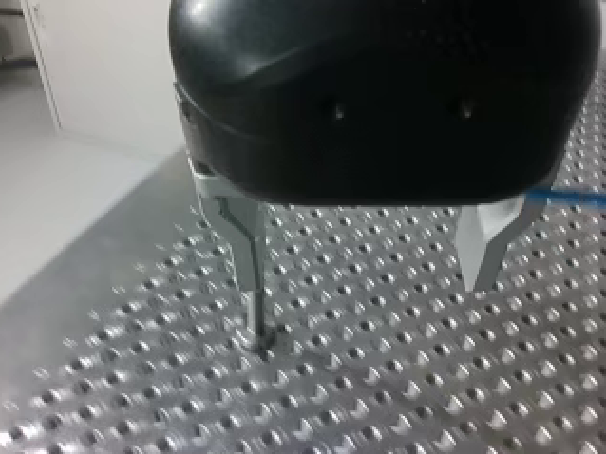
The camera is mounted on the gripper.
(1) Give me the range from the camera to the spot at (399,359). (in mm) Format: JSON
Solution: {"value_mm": 290}
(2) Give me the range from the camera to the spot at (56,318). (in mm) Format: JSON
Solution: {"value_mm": 304}
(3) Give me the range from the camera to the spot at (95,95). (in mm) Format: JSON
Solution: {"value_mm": 1624}
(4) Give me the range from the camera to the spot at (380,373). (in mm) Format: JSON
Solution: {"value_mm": 283}
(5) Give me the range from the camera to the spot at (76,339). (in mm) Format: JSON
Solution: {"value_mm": 294}
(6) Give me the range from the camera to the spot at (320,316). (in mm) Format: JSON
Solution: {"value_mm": 311}
